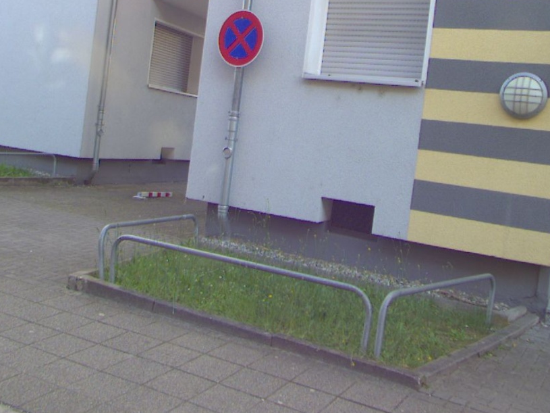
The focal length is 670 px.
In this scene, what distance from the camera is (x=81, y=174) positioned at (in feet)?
39.4

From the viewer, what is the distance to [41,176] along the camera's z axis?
37.9ft

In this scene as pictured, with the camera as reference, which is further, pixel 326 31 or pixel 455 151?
pixel 326 31

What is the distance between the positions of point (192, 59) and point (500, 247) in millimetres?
10573

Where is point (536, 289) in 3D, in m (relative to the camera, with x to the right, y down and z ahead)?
(2.30, 0.69, 6.07)

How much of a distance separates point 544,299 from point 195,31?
1058cm

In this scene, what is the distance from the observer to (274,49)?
6973 millimetres

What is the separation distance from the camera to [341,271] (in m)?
6.72

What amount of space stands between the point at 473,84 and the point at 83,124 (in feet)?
25.1

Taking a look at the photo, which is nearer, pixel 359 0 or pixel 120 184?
pixel 359 0

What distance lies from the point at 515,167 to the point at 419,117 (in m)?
0.95

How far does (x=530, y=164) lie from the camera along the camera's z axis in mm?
5900

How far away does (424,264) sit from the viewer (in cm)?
652

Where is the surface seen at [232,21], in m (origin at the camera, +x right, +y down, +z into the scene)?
(-0.46, -1.91, 7.04)

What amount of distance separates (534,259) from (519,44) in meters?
1.82

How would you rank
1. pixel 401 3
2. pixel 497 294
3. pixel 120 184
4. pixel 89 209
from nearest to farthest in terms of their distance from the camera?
pixel 497 294, pixel 401 3, pixel 89 209, pixel 120 184

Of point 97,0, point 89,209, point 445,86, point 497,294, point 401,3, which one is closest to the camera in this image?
point 497,294

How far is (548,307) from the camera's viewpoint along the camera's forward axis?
238 inches

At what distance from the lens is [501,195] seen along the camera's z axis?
600 cm

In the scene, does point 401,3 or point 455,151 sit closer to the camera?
point 455,151

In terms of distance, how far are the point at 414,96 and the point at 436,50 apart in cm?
46

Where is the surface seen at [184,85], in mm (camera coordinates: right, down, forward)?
(-2081, -2680, 15111)

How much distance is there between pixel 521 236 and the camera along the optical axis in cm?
598
